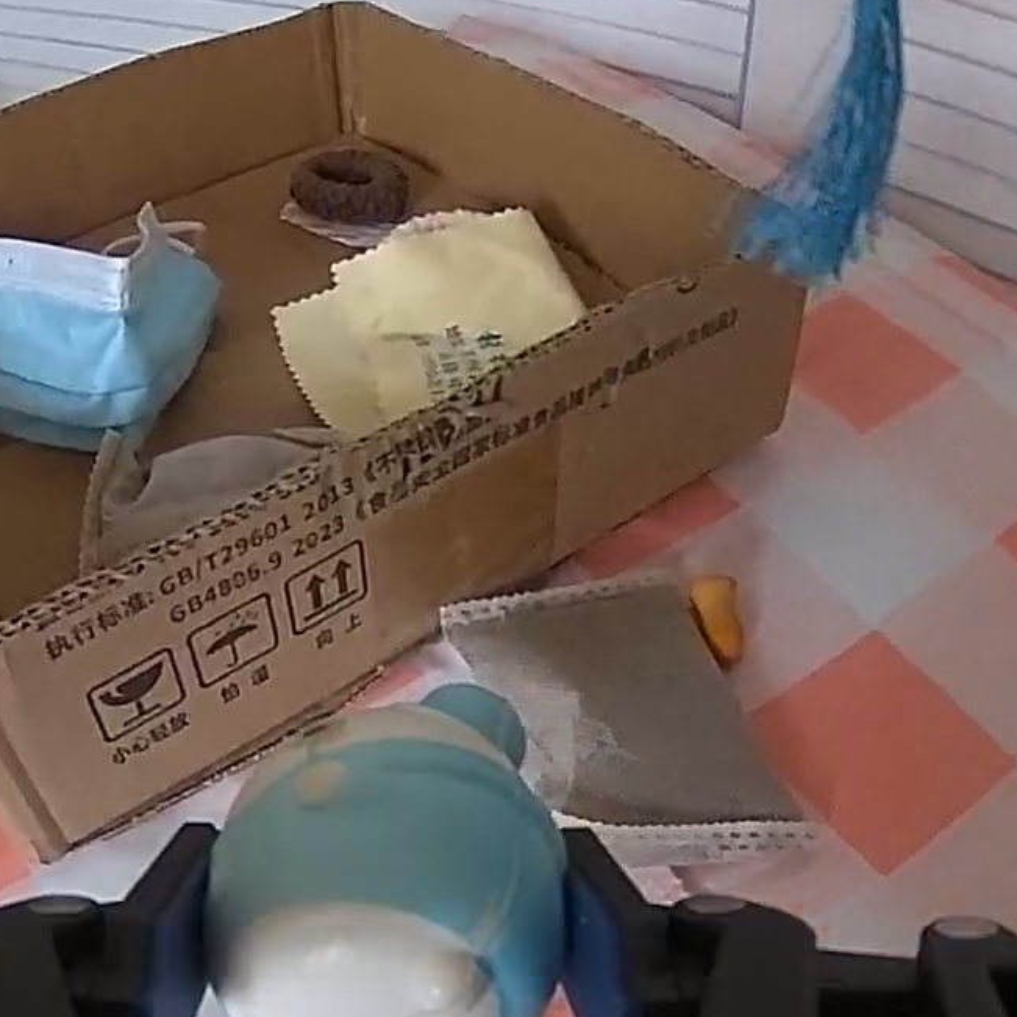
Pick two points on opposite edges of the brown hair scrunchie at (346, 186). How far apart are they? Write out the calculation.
True span ≈ 4.3 cm
Edges: (290, 179), (408, 194)
Span in pixels = sqrt((408 - 290)^2 + (194 - 179)^2) = 119 px
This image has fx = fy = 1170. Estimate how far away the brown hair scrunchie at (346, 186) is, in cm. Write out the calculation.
Depth = focal length * true span / span in pixels = 1170 * 4.3 / 119 = 42.3 cm
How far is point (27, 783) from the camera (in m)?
0.23
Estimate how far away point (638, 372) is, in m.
0.27
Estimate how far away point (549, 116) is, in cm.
36.1
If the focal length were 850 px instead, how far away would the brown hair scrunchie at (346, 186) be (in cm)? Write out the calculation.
Depth = focal length * true span / span in pixels = 850 * 4.3 / 119 = 30.7 cm
